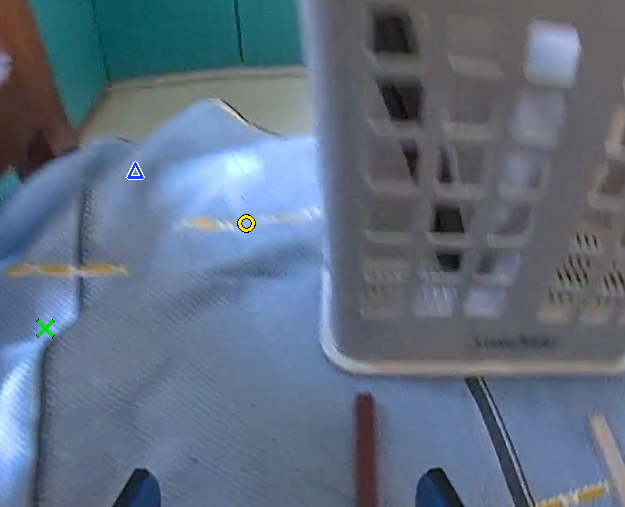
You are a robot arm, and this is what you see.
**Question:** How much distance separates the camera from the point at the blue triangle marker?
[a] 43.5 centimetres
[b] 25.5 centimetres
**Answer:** [b]

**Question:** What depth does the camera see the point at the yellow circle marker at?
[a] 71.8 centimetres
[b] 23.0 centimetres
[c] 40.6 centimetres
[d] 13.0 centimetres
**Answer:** [b]

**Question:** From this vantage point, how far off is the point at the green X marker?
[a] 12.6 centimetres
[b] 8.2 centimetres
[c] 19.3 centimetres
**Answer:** [c]

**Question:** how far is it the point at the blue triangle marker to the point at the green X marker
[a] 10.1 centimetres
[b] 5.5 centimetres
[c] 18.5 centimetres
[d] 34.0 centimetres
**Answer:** [a]

